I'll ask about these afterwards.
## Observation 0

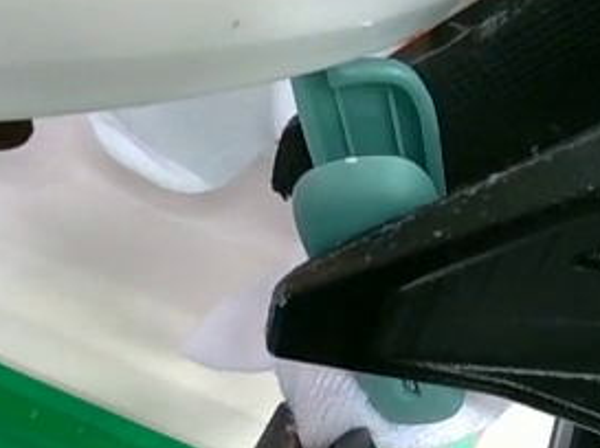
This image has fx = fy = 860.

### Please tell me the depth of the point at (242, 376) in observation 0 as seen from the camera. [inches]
Depth: 21 inches.

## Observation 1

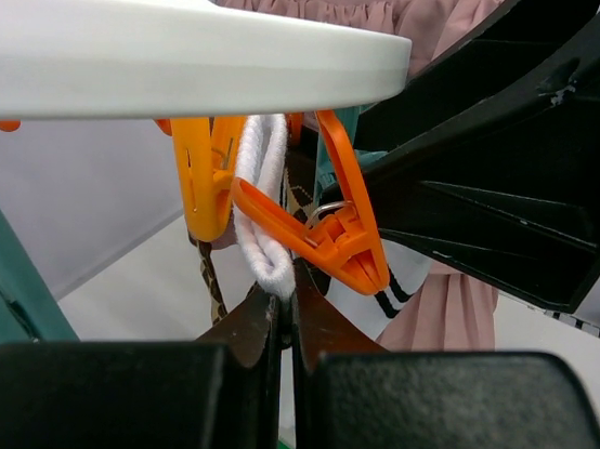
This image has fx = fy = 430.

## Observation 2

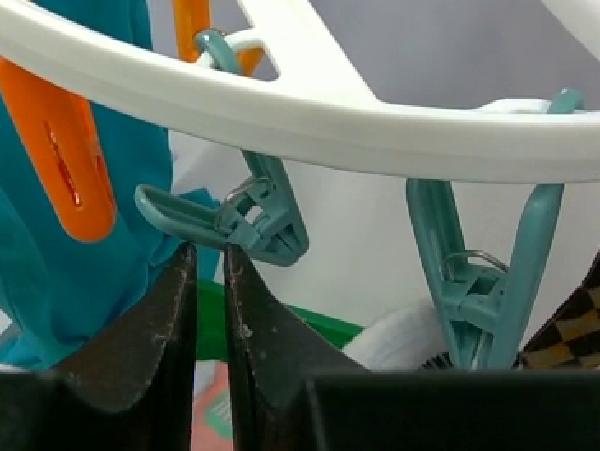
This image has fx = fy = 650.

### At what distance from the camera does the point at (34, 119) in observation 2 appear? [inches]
Looks like 6 inches.

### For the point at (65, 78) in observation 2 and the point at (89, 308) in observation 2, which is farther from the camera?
The point at (89, 308) in observation 2 lies farther out.

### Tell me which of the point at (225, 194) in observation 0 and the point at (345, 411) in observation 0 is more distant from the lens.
I'd go with the point at (225, 194) in observation 0.

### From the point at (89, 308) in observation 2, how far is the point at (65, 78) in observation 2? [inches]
They're about 19 inches apart.

